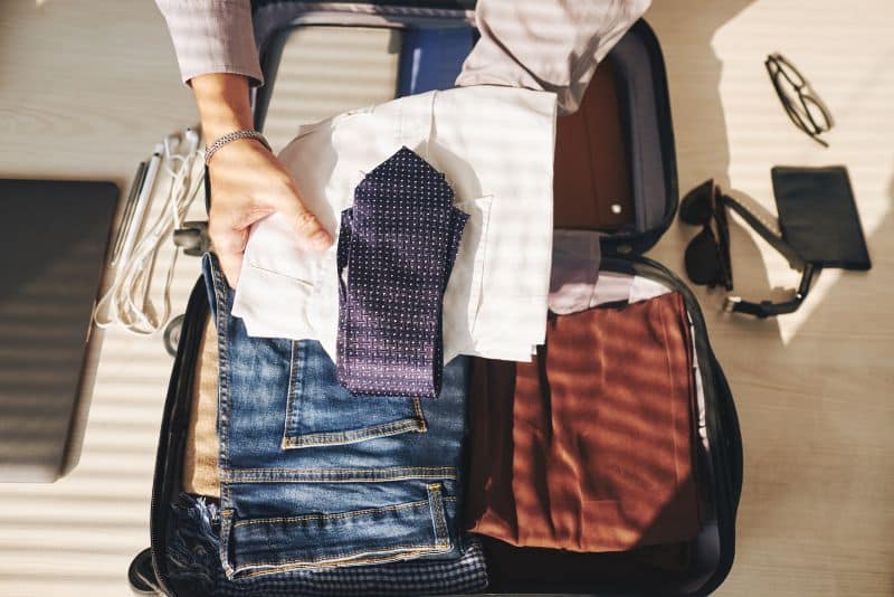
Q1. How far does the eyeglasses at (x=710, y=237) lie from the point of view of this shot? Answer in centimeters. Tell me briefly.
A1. About 78.7 cm from the camera.

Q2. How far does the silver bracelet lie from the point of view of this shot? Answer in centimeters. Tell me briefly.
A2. About 62.0 cm from the camera.

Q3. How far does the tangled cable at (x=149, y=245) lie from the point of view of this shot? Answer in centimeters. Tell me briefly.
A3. About 78.0 cm from the camera.

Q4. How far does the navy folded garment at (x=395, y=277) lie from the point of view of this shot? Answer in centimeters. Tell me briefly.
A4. About 60.8 cm from the camera.

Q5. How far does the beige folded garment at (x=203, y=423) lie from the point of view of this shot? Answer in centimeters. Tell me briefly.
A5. About 66.5 cm from the camera.

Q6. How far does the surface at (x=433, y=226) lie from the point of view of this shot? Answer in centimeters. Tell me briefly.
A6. About 61.0 cm from the camera.

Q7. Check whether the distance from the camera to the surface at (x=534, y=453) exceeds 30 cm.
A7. Yes

